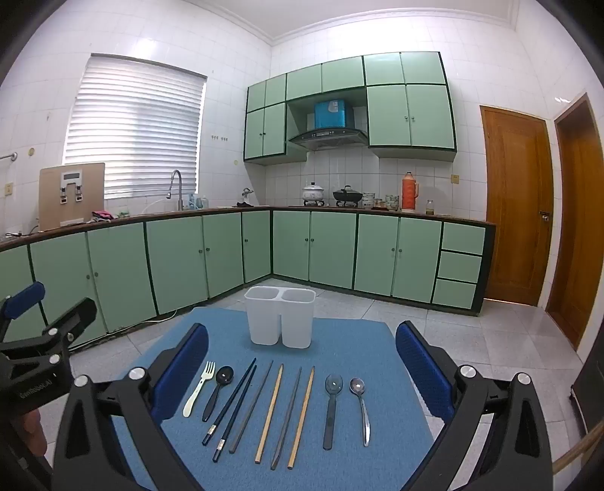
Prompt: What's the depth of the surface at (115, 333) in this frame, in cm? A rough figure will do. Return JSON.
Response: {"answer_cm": 112}

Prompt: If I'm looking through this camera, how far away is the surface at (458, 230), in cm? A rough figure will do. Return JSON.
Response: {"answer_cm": 147}

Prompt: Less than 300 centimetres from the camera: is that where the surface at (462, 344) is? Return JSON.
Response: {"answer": true}

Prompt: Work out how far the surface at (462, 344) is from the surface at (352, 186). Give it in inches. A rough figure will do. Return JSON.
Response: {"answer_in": 74}

